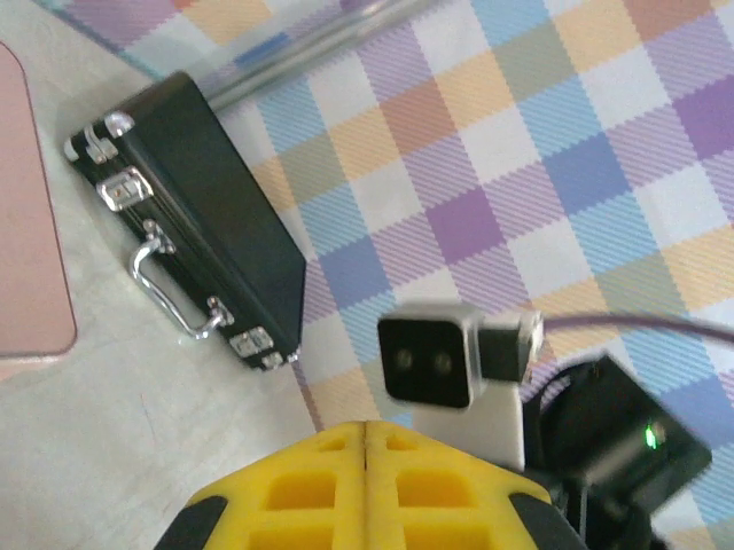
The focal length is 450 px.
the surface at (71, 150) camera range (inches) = 14.2
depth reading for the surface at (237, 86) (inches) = 27.1
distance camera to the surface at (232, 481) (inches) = 2.6
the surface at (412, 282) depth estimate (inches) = 26.1
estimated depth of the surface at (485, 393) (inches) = 7.8
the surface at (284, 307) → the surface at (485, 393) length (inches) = 13.5
